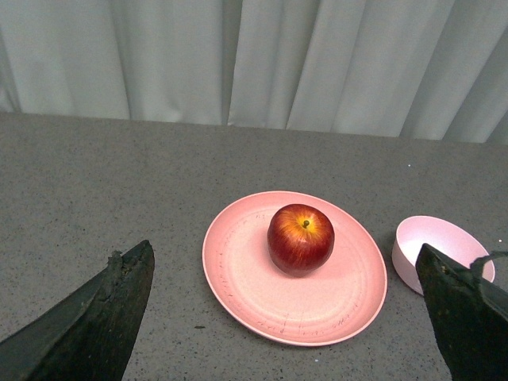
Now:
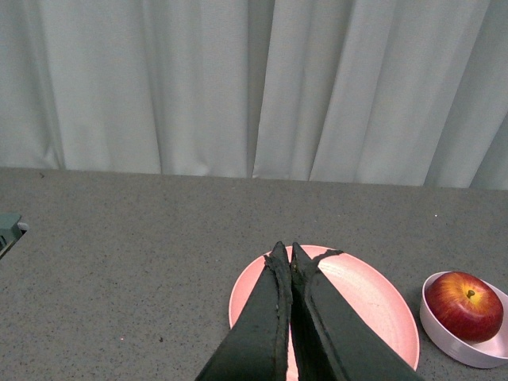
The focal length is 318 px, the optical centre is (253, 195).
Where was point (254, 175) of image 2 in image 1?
[229, 123]
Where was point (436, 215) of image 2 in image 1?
[409, 165]
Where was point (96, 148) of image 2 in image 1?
[55, 89]
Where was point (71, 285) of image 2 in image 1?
[34, 231]
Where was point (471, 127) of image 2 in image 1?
[449, 76]
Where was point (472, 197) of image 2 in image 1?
[444, 149]
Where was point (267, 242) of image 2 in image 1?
[242, 189]
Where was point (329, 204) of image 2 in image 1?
[306, 153]
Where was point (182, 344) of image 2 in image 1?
[155, 286]
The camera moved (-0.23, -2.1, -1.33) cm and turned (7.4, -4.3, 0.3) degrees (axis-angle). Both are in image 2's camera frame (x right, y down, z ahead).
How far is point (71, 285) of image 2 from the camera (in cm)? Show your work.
Same point in image 1: (34, 231)
Lens distortion: small
Corrected for the turn = (34, 231) rotated by (-7.4, 4.3, -0.3) degrees = (63, 272)
Parallax in y = 272 - 285 = -13 px
Pixels from centre = 272 - 195 = 77 px
Depth = (focal length · move down - pixels from centre · move ahead) / parallax = (318 · (-2.1) - 77 · (-1.33)) / (-13) = (-667.8 - (-102.41)) / (-13) = -565.39 / (-13) = 43.5 cm
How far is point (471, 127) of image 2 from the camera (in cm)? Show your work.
Same point in image 1: (449, 76)
Lens distortion: small
Corrected for the turn = (449, 76) rotated by (-7.4, 4.3, -0.3) degrees = (474, 115)
Parallax in y = 115 - 127 = -12 px
Pixels from centre = 115 - 195 = -80 px
Depth = (focal length · move down - pixels from centre · move ahead) / parallax = (318 · (-2.1) - (-80) · (-1.33)) / (-12) = (-667.8 - 106.4) / (-12) = -774.2 / (-12) = 64.5 cm
